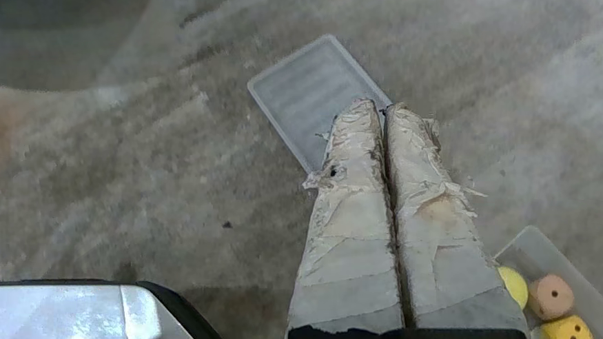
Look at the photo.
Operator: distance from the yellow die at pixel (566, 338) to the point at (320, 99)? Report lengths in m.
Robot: about 0.498 m
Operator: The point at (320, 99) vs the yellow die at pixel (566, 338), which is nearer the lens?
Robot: the yellow die at pixel (566, 338)
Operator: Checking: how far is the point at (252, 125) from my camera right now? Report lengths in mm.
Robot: about 757 mm
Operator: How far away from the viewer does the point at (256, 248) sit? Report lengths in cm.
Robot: about 68.6 cm
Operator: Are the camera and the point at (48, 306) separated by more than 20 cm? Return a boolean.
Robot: true
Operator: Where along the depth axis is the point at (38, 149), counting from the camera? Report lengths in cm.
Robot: about 80.3 cm
